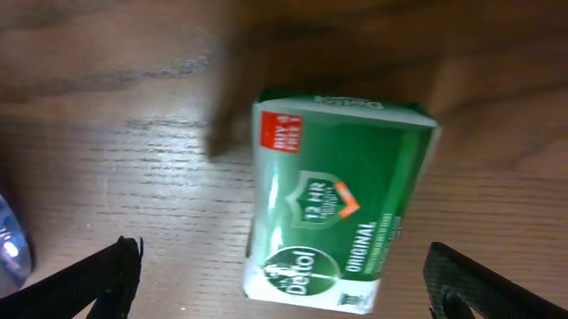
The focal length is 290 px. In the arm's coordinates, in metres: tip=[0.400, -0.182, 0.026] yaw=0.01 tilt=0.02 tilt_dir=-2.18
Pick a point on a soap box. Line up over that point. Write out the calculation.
Soap box: pixel (337, 204)
Spot straight below the gripper: (281, 248)
Gap right in the picture ≈ 0.018 m
Gap up in the picture ≈ 0.020 m
Picture right, in the arm's axes = (cos(yaw), sin(yaw)) = (cos(0.01), sin(0.01)) = (1.000, 0.010)
Picture up, in the arm's axes = (-sin(yaw), cos(yaw)) = (-0.010, 1.000)
Move = gap right * picture right + gap up * picture up = 0.018 * (1.000, 0.010) + 0.020 * (-0.010, 1.000) = (0.018, 0.020) m
Target = tip + move = (0.400, -0.182) + (0.018, 0.020) = (0.418, -0.162) m
Length of the move = sqrt(0.018^2 + 0.020^2) = 0.027 m
Lined up before moving (within 0.02 m)? 0.027 >= 0.02, so no
